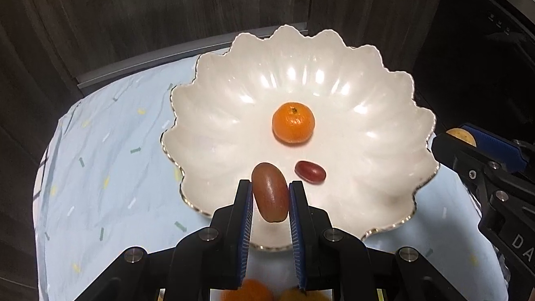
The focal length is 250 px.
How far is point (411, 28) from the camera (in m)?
0.641
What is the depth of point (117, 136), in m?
0.291
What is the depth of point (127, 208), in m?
0.233
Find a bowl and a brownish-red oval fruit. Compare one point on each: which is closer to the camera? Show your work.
Bowl: at (370, 135), depth ≈ 28.7 cm
Brownish-red oval fruit: at (267, 179), depth ≈ 11.7 cm
Comparison: 11.7 < 28.7
Closer: brownish-red oval fruit
